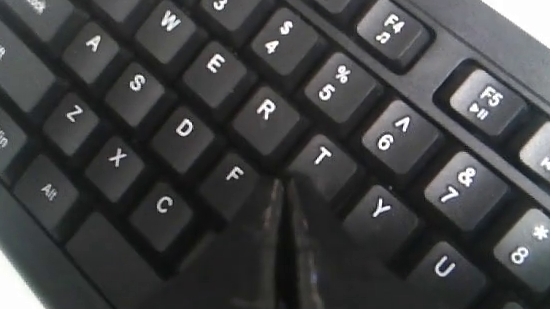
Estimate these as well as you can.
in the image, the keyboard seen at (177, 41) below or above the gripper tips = above
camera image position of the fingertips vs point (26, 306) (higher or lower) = higher
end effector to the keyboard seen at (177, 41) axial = 3.4 cm
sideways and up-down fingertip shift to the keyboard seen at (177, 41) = left: 2.9 cm, up: 4.1 cm
